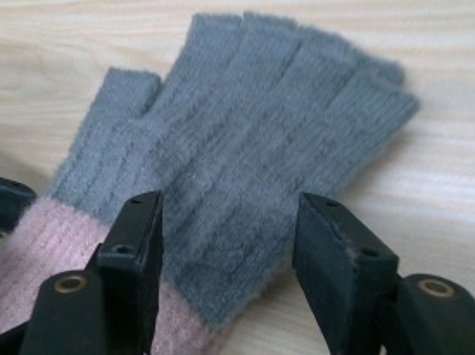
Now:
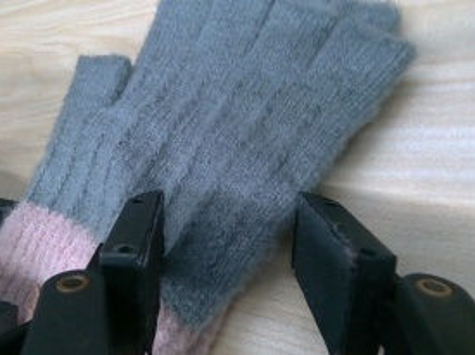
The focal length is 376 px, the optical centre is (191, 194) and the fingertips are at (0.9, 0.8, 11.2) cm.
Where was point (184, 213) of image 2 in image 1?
[205, 223]
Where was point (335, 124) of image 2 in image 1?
[348, 157]
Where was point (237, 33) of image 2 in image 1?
[265, 69]
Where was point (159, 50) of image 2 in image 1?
[189, 73]
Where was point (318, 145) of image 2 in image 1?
[332, 173]
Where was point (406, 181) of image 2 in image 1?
[399, 215]
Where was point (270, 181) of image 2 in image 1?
[286, 200]
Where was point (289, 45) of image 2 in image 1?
[311, 87]
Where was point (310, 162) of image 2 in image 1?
[324, 186]
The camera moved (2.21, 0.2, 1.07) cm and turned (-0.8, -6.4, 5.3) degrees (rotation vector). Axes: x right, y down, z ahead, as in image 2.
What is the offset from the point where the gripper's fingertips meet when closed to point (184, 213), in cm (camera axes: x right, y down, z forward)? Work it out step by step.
In image 1: (205, 223)
Lens distortion: small
With the camera's turn undone = (205, 223) rotated by (0.8, 6.4, -5.3) degrees = (250, 215)
Shift in x = 250 - 184 = 66 px
Pixels from centre = 250 - 191 = 59 px
Depth = (focal length · move right - pixels from centre · move ahead) / shift = (376 · 2.21 - 59 · 1.07) / 66 = (830.96 - 63.13) / 66 = 767.83 / 66 = 11.6 cm
Right of the camera = (x - centre x) · depth / focal length = (184 - 191) · 11.6 / 376 = -0.2 cm
Down from the camera = (y - centre y) · depth / focal length = (213 - 194) · 11.6 / 376 = 0.6 cm
From the fingertips = (right, down, depth) - fingertips = (-0.2, 0.6, 11.6) - (0.9, 0.8, 11.2) = (-1.1, -0.2, 0.4) cm
Between the fingers? yes
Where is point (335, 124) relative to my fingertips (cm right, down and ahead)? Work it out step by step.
In image 1: (348, 157)
Lens distortion: small
With the camera's turn undone = (348, 157) rotated by (0.8, 6.4, -5.3) degrees = (396, 132)
Shift in x = 396 - 335 = 61 px
Pixels from centre = 396 - 191 = 205 px
Depth = (focal length · move right - pixels from centre · move ahead) / shift = (376 · 2.21 - 205 · 1.07) / 61 = (830.96 - 219.35) / 61 = 611.61 / 61 = 10.0 cm
Right of the camera = (x - centre x) · depth / focal length = (335 - 191) · 10.0 / 376 = 3.8 cm
Down from the camera = (y - centre y) · depth / focal length = (124 - 194) · 10.0 / 376 = -1.9 cm
From the fingertips = (right, down, depth) - fingertips = (3.8, -1.9, 10.0) - (0.9, 0.8, 11.2) = (2.9, -2.7, -1.2) cm
Between the fingers? no
